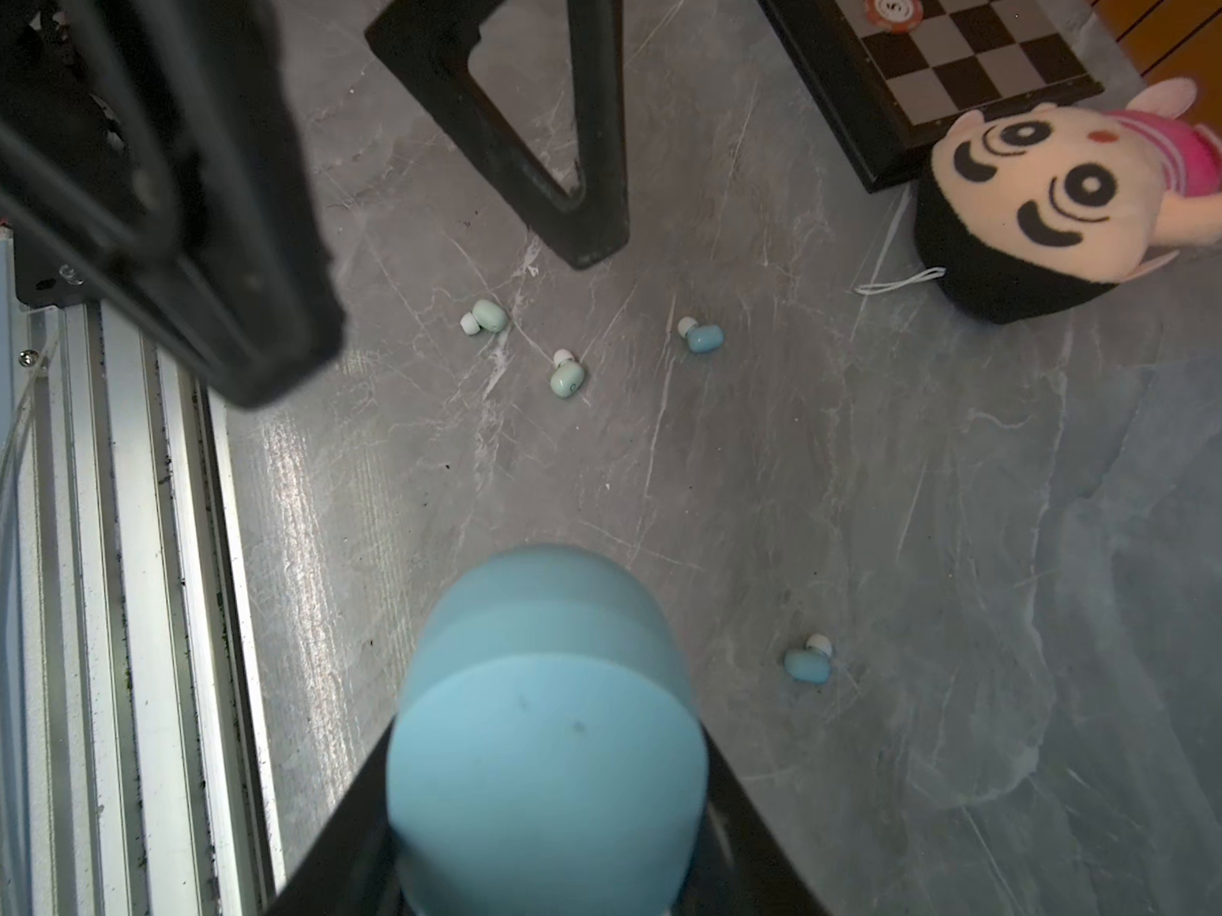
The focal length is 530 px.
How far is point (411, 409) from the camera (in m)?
0.310
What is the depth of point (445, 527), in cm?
29.3
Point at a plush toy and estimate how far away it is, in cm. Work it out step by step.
Pixel: (1056, 190)
Endpoints: (1055, 107), (1094, 297)
Size in the image = √((1094 − 1055)² + (297 − 107)²) = 194 px
Actual size ≈ 10.0 cm
Depth = focal length × actual size ÷ size in the image = 530 × 10.0 ÷ 194 = 27.3 cm
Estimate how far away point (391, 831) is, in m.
0.069
